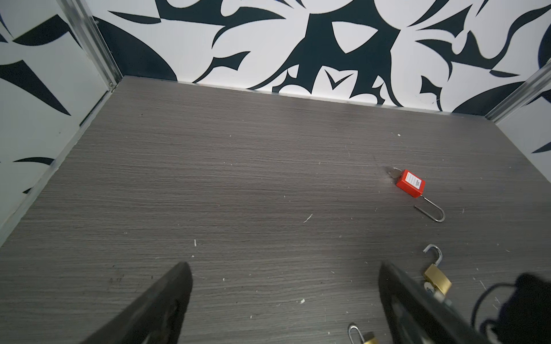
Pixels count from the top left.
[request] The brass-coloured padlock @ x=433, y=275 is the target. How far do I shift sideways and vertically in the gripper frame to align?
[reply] right by 24.9 cm and down by 20.6 cm
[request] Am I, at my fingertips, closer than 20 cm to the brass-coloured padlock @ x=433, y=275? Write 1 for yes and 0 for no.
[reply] 0
